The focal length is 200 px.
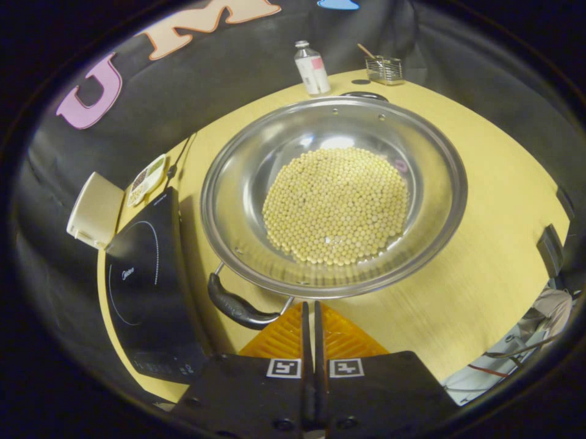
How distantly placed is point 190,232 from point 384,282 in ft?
0.955

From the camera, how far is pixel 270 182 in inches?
10.10

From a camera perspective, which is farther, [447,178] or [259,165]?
[259,165]

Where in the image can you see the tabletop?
(485, 244)

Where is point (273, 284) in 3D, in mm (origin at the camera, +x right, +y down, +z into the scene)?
(-15, 56, 140)

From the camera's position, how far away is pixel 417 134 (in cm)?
17.1

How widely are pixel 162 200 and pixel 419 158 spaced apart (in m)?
0.377

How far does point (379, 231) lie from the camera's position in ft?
0.615

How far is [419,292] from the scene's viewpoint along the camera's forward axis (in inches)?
5.96

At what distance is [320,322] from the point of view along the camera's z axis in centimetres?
10.5

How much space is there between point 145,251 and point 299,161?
0.892 ft

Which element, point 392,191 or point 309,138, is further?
point 309,138

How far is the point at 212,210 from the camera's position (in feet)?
0.649

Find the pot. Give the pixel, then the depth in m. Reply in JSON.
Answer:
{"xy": [259, 177], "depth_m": 0.256}

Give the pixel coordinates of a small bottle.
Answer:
(311, 61)

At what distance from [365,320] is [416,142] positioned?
0.747 ft

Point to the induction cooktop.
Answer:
(143,286)

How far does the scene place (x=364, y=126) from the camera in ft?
0.730

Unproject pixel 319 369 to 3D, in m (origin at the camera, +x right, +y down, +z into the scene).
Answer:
(0.010, 0.076, 0.062)

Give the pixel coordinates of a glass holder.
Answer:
[384, 67]

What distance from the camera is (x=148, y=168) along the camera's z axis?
18.34 inches

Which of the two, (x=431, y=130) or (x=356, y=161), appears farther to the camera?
(x=356, y=161)
